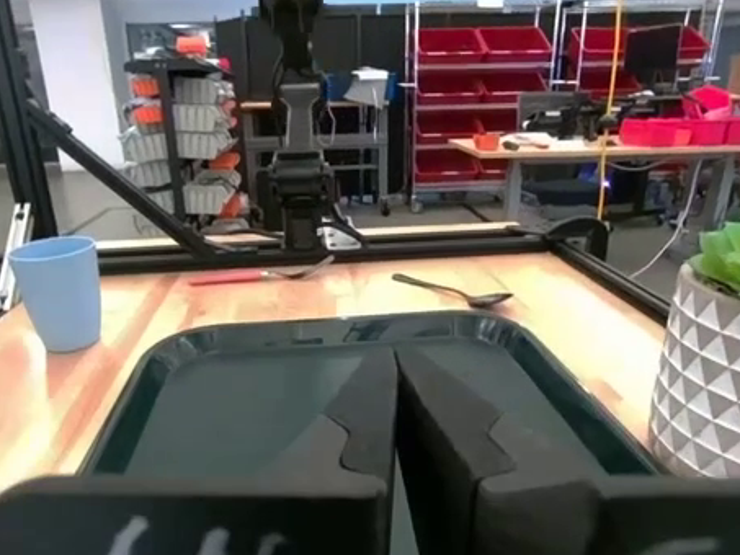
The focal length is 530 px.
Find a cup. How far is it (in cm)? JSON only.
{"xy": [54, 260], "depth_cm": 47.3}
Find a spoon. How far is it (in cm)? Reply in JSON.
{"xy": [494, 299], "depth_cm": 58.0}
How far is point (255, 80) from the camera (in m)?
3.50
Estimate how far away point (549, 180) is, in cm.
322.2
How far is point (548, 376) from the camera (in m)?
0.42
